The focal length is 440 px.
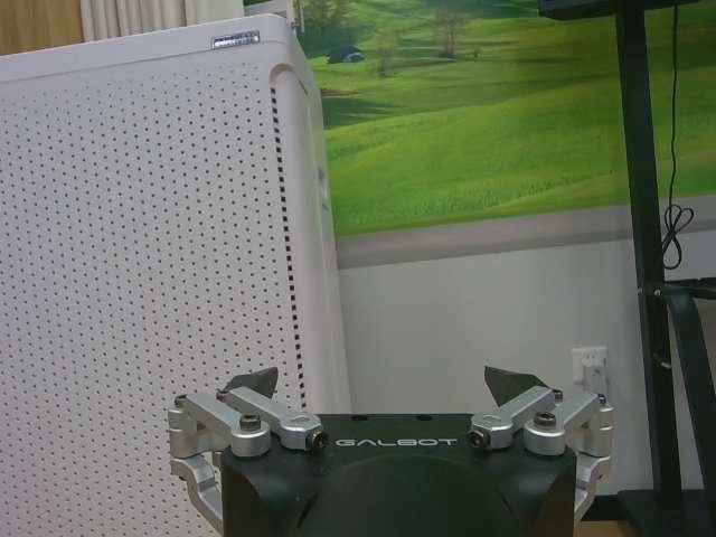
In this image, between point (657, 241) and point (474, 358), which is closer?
point (657, 241)

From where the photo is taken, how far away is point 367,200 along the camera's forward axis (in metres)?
1.104

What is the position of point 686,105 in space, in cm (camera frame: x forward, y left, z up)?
(102.4, -76.5, 39.6)

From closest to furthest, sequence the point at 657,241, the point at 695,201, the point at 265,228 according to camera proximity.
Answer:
the point at 265,228
the point at 657,241
the point at 695,201

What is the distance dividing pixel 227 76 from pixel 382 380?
79.3 cm

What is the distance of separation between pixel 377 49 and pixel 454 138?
0.292 m

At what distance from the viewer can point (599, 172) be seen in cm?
104.9

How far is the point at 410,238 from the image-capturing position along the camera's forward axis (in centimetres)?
109.9

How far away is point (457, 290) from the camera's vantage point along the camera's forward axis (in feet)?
3.590

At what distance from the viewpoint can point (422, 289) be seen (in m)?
1.102

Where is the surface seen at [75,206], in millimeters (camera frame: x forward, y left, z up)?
(610, 396, 95)

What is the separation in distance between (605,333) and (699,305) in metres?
0.224

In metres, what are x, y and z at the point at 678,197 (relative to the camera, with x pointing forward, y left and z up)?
(1.035, -0.755, 0.183)

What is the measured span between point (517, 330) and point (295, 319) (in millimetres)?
685

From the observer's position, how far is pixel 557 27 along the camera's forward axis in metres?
1.043

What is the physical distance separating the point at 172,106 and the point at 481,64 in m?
0.778

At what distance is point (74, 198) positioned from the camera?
610mm

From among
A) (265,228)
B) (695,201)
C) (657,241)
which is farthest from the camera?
(695,201)

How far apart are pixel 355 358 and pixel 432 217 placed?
0.405 m

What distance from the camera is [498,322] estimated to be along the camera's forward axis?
3.572 feet

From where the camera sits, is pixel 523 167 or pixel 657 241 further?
pixel 523 167

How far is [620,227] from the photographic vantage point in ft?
3.443

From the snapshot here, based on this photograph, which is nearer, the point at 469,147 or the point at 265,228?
the point at 265,228
